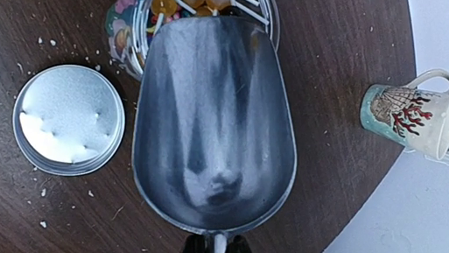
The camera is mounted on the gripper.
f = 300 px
Suppose the patterned mug and the lid swapped spots. In the image, which side of the lid would the patterned mug then be on: left or right?
left
To crop the lid out of this picture while leaving the patterned mug in, which edge, left or right, should the crop come from?
left
